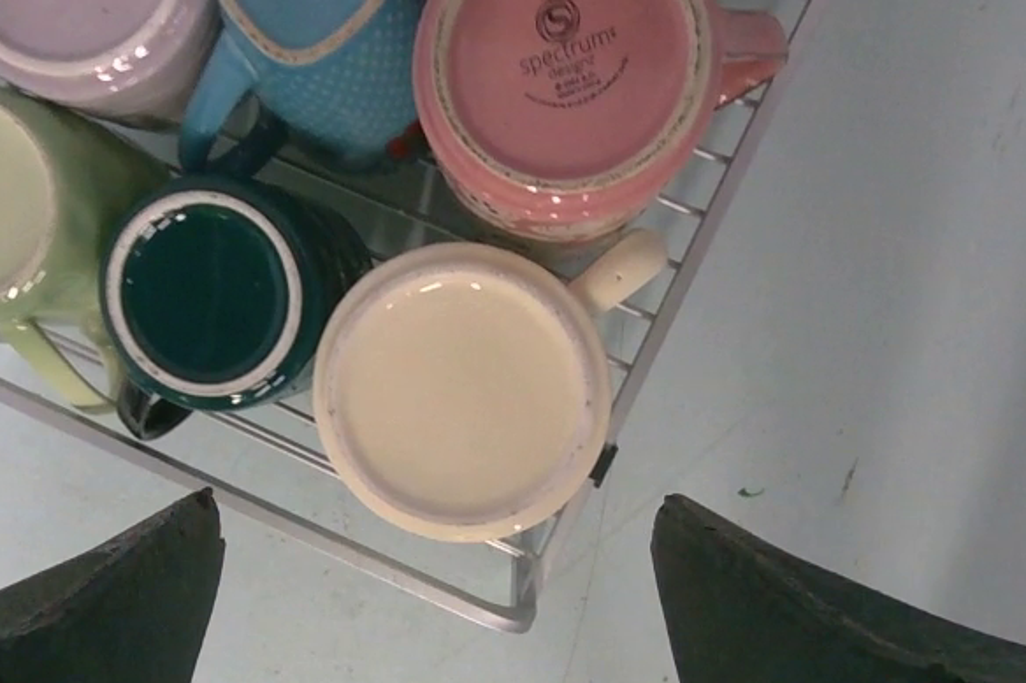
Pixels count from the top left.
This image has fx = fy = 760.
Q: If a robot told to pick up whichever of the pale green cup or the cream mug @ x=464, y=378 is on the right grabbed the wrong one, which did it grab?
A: the pale green cup
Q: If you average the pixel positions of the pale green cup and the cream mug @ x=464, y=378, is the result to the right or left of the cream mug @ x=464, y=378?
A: left
